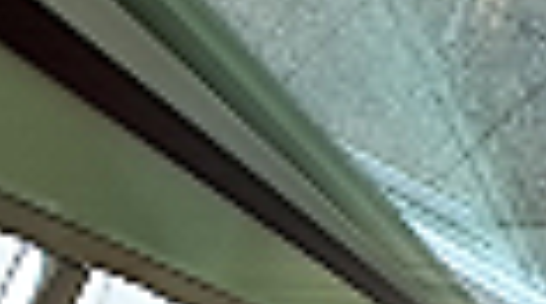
### Depth reading at point 169,86?
152 mm or so.

### What depth would a depth sensor at the camera report for point 65,93?
Roughly 136 mm.

### Could you estimate how far point 107,120 is from the camera?
146 mm from the camera.

### What's the range from the camera to point 10,72?
128 mm, roughly.

### the depth at point 203,210?
Estimated at 188 mm.

